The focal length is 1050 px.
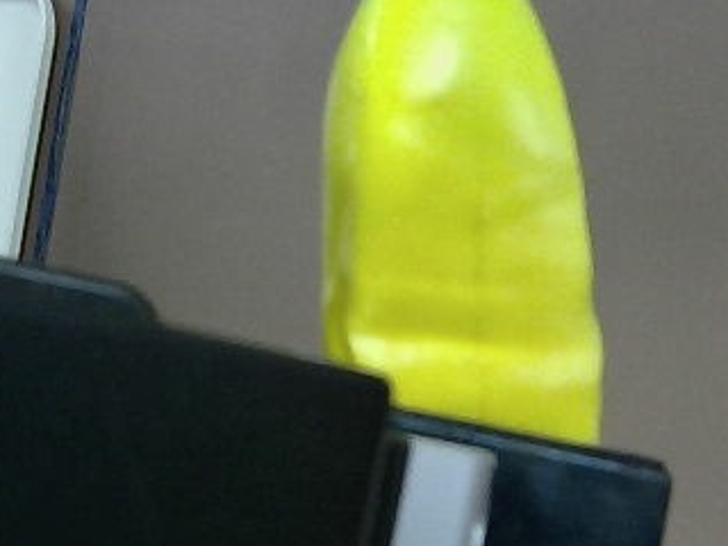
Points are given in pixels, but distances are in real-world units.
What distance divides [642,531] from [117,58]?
0.459 metres

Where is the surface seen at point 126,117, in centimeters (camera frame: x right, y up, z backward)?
(-11.9, 7.8, -52.6)

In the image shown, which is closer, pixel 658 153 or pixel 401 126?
pixel 401 126

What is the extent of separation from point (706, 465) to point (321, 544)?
11.20 inches

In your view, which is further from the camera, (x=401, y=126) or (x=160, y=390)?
(x=401, y=126)

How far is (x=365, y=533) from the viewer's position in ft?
0.369

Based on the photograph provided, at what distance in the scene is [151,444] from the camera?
0.292ft

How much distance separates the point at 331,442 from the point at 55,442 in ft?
0.102

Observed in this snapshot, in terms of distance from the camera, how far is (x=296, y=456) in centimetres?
10.2

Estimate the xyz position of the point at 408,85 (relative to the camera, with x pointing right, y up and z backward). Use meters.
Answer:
(0.005, 0.023, -0.127)

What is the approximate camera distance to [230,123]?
48.9 centimetres

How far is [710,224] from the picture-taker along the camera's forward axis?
0.367 metres

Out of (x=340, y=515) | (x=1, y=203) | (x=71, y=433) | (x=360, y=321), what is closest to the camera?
(x=71, y=433)

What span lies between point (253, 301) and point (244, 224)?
3.6 centimetres

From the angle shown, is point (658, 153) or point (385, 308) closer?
point (385, 308)

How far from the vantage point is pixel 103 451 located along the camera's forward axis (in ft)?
0.282

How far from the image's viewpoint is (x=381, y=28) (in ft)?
0.439

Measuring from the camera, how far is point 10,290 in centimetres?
8.1

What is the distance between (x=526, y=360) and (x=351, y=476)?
29 mm

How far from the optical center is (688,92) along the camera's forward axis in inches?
14.76

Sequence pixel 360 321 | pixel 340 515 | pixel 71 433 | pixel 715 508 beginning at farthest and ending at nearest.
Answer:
pixel 715 508, pixel 360 321, pixel 340 515, pixel 71 433

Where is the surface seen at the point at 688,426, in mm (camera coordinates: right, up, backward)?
(112, -53, -365)

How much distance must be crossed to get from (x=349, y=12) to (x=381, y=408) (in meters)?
0.370
